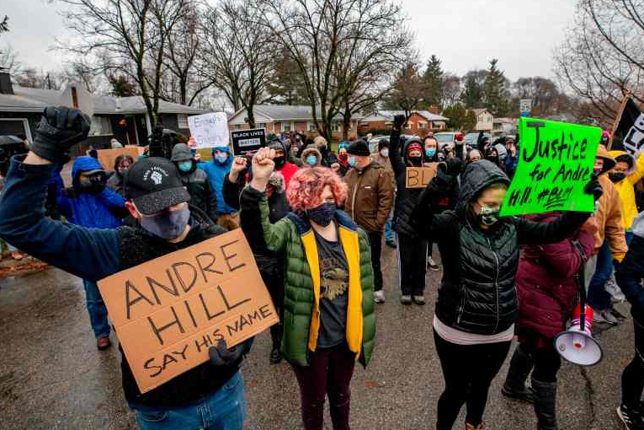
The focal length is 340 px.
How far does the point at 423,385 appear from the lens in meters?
3.18

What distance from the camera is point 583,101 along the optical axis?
9.38 m

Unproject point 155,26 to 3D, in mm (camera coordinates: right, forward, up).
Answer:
(-9483, 19557, 10795)

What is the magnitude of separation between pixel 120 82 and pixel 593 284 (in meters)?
43.6

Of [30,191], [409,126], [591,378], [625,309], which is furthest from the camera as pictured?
[409,126]

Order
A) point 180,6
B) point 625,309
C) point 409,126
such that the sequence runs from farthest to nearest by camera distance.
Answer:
point 409,126 → point 180,6 → point 625,309

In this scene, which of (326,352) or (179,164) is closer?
(326,352)

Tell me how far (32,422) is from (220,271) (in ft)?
9.01

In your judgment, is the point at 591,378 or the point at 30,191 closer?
the point at 30,191

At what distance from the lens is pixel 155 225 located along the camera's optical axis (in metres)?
1.68

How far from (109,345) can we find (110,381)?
663 mm

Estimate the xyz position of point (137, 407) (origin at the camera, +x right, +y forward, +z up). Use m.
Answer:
(-0.89, 1.71, -0.94)

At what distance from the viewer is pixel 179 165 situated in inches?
188

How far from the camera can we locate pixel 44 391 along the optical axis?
11.4 ft

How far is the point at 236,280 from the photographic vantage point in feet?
6.24

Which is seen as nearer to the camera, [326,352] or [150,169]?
[150,169]

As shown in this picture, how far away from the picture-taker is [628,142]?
4.64 meters

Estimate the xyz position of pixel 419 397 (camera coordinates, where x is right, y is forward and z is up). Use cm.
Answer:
(89, 304, -164)

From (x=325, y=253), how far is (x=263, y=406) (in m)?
1.77

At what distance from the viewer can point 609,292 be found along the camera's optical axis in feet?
13.6

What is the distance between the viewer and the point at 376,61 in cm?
2095

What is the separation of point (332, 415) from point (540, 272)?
5.94 feet

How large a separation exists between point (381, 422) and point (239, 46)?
1049 inches
